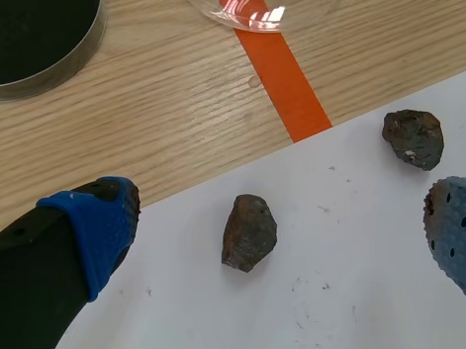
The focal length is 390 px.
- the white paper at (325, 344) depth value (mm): 147
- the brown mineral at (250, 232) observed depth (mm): 132
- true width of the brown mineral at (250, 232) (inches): 0.8
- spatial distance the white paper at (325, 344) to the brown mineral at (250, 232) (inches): 2.1
